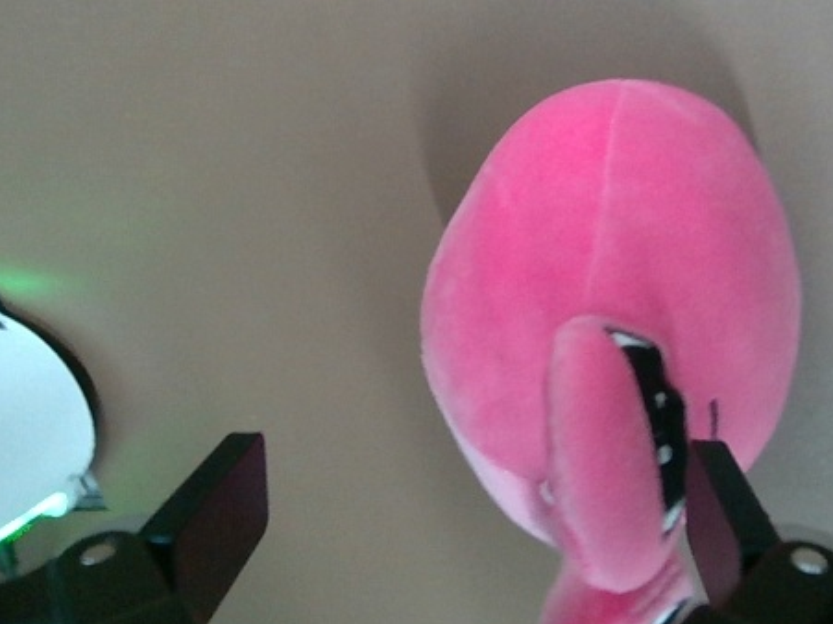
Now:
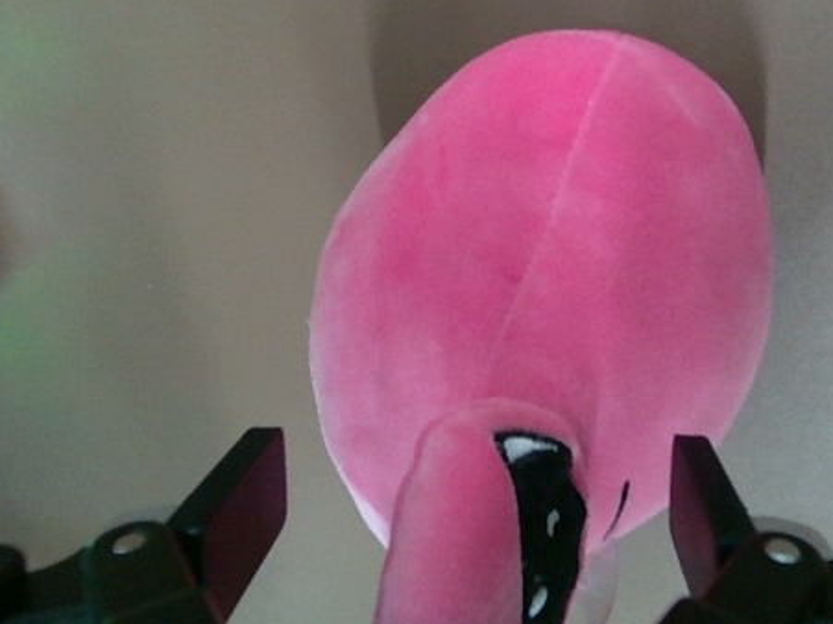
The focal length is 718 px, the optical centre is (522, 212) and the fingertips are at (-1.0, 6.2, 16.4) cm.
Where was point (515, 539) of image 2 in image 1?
[637, 393]
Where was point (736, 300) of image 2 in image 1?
[763, 244]
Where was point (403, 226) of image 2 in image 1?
[491, 241]
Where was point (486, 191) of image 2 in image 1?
[550, 197]
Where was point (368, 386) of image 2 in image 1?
[491, 367]
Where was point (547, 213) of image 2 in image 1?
[600, 200]
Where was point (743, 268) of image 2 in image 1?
[762, 221]
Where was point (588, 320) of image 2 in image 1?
[650, 267]
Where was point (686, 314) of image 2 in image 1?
[725, 255]
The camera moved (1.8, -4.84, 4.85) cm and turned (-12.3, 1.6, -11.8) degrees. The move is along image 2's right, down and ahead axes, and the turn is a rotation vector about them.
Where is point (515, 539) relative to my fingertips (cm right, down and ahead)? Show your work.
Match in image 1: (637, 393)
Lens distortion: small
With the camera's turn undone = (637, 393) rotated by (12.3, -1.6, 11.8) degrees = (591, 253)
Disparity in y = 253 - 539 = -286 px
Pixels from centre = 253 - 212 = 41 px
Depth = (focal length · move down - pixels from centre · move ahead) / disparity = (718 · (-4.84) - 41 · 4.85) / (-286) = (-3475.12 - 198.85) / (-286) = -3673.97 / (-286) = 12.8 cm
Right of the camera = (x - centre x) · depth / focal length = (515 - 522) · 12.8 / 718 = -0.1 cm
Down from the camera = (y - centre y) · depth / focal length = (539 - 212) · 12.8 / 718 = 5.8 cm
From the fingertips = (right, down, depth) - fingertips = (-0.1, 5.8, 12.8) - (-1.0, 6.2, 16.4) = (0.9, -0.4, -3.6) cm
Between the fingers? maybe
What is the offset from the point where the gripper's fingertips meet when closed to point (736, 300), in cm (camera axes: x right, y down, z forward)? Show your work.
Match in image 1: (763, 244)
Lens distortion: small
With the camera's turn undone = (763, 244) rotated by (12.3, -1.6, 11.8) degrees = (747, 137)
Disparity in y = 137 - 300 = -163 px
Pixels from centre = 137 - 212 = -75 px
Depth = (focal length · move down - pixels from centre · move ahead) / disparity = (718 · (-4.84) - (-75) · 4.85) / (-163) = (-3475.12 - (-363.75)) / (-163) = -3111.37 / (-163) = 19.1 cm
Right of the camera = (x - centre x) · depth / focal length = (736 - 522) · 19.1 / 718 = 5.7 cm
Down from the camera = (y - centre y) · depth / focal length = (300 - 212) · 19.1 / 718 = 2.3 cm
From the fingertips = (right, down, depth) - fingertips = (5.7, 2.3, 19.1) - (-1.0, 6.2, 16.4) = (6.7, -3.9, 2.7) cm
Between the fingers? no
